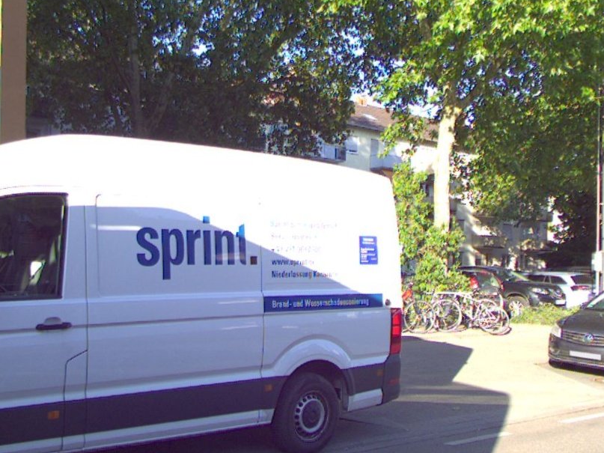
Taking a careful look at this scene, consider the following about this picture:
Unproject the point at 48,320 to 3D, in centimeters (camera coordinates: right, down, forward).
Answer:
(-174, 62, 490)

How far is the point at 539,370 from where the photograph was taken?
38.5 feet

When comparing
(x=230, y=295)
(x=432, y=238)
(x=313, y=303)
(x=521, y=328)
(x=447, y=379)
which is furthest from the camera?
(x=432, y=238)

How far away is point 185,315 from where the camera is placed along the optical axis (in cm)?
558

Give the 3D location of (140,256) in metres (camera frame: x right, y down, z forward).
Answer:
(-1.20, 0.21, 5.40)

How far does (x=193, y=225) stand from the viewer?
5.71m

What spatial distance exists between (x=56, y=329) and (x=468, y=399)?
19.2 feet

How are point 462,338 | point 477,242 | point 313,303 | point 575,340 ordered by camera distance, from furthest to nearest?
point 477,242, point 462,338, point 575,340, point 313,303

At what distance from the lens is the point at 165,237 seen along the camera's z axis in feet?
18.2

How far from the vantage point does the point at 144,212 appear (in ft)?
18.0

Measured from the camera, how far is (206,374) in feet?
18.9

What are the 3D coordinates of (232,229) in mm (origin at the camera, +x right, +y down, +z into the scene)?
(-565, 27, 5939)

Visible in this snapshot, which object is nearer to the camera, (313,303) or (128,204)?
(128,204)

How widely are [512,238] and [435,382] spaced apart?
65281 mm

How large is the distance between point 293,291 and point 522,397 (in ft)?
15.2

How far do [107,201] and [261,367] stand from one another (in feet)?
6.14

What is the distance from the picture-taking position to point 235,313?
5.90 meters

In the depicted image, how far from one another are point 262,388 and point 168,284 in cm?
120

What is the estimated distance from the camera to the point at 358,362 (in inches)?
270

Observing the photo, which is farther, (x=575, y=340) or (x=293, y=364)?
(x=575, y=340)

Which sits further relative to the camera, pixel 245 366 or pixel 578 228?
pixel 578 228

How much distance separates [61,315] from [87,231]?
604mm

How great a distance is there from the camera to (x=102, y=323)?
5.18 metres
